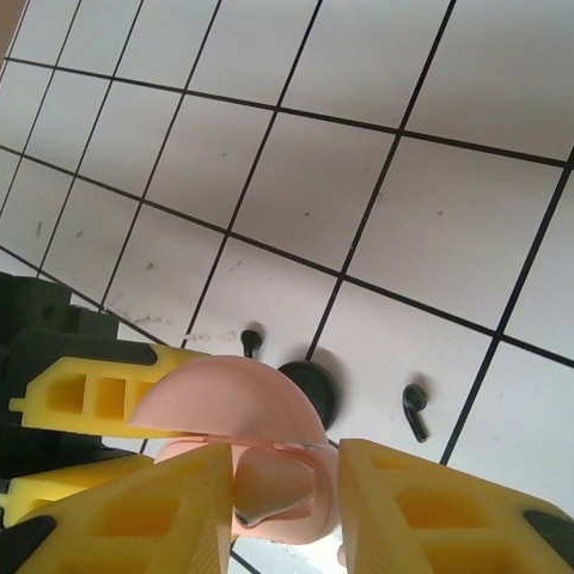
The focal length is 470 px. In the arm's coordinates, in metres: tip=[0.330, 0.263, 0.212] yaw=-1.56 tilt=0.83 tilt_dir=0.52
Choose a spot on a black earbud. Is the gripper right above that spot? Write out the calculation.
Black earbud: at (414, 409)
Where the gripper would land: (285, 466)
Error right in the picture ≈ -0.018 m (as if seen from straight overhead; perspective puts the point's pixel right of the landing spot)
Error up in the picture ≈ 0.009 m
Picture right, in the arm's axes = (cos(yaw), sin(yaw)) = (cos(-1.56), sin(-1.56)) = (0.011, -1.000)
Picture up, in the arm's axes = (-sin(yaw), cos(yaw)) = (1.000, 0.011)
Move = error right × picture right + error up × picture up = -0.018 × (0.011, -1.000) + 0.009 × (1.000, 0.011) = (0.009, 0.018) m
Target = tip + move = (0.330, 0.263) + (0.009, 0.018) = (0.339, 0.281) m
Distance to move = √(0.009² + 0.018²) = 0.02012 m
Lined up (within 0.02 m)? 0.02012 ≥ 0.02, so no
